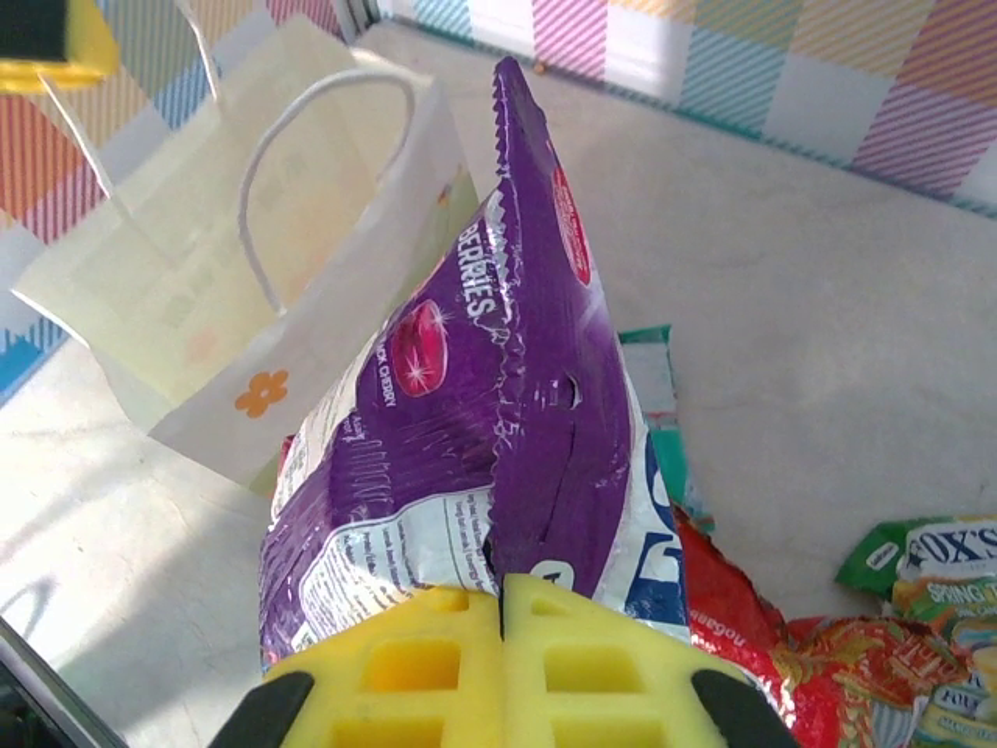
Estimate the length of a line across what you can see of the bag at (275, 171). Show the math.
Actual size ~ 21.0 cm
Edge pixels: (108, 377), (370, 55)
Apparent size = sqrt((370 - 108)**2 + (377 - 55)**2) = 415 px
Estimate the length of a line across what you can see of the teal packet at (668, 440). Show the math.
Actual size ~ 13.9 cm
Edge pixels: (644, 329), (684, 510)
Apparent size = sqrt((684 - 644)**2 + (510 - 329)**2) = 185 px
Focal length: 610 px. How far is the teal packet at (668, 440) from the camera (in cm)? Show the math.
Distance from the camera = focal length * actual size / apparent size = 610 * 13.9 / 185 = 45.8 cm
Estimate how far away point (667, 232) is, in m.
0.55
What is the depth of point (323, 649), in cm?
6.9
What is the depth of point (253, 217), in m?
0.38
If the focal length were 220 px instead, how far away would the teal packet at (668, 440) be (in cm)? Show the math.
Distance from the camera = focal length * actual size / apparent size = 220 * 13.9 / 185 = 16.5 cm
